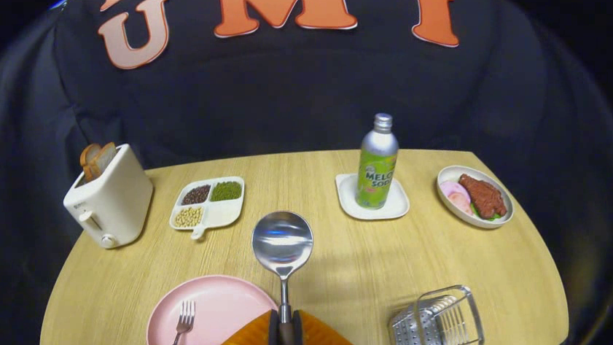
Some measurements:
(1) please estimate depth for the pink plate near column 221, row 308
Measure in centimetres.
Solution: around 27.2 cm
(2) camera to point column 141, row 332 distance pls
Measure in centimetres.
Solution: around 21.9 cm
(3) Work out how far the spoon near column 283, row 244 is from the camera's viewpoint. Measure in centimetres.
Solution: around 14.5 cm
